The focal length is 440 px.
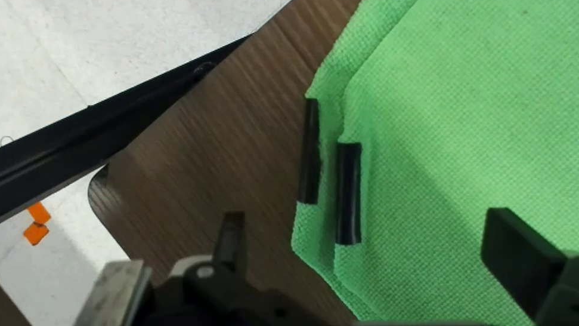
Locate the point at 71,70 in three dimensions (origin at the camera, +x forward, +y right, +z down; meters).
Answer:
(0.975, -0.480, -0.203)

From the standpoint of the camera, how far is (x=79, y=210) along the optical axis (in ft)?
3.706

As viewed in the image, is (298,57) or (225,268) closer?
(225,268)

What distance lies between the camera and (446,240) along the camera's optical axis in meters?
0.199

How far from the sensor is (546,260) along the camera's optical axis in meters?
0.120

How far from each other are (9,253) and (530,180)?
1.376m

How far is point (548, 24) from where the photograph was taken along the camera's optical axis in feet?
0.585

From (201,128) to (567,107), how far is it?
164mm

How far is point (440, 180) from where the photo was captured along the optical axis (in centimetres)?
19.5

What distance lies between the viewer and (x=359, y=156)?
19.8cm

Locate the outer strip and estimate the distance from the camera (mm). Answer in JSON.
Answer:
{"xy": [309, 151], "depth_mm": 203}

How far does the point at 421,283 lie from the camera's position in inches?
8.03

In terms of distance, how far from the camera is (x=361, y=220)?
20.6 centimetres

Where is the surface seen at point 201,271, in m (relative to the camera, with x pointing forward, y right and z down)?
(0.112, -0.023, 0.028)

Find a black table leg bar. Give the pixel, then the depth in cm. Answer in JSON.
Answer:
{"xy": [61, 124], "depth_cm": 21.8}

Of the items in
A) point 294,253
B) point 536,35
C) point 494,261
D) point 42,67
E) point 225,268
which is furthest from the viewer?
point 42,67

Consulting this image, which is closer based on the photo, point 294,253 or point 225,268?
point 225,268

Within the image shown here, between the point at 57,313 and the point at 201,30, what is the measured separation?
0.890 meters

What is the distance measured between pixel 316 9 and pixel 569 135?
4.73 inches
